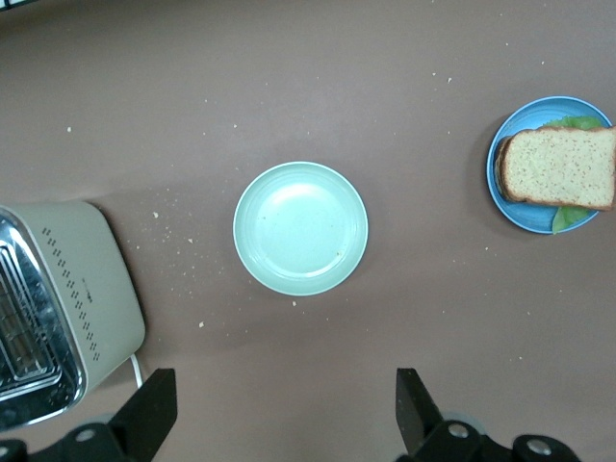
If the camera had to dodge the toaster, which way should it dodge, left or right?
right
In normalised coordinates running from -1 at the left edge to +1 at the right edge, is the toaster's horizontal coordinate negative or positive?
negative
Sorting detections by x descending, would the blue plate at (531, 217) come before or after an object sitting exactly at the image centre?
before
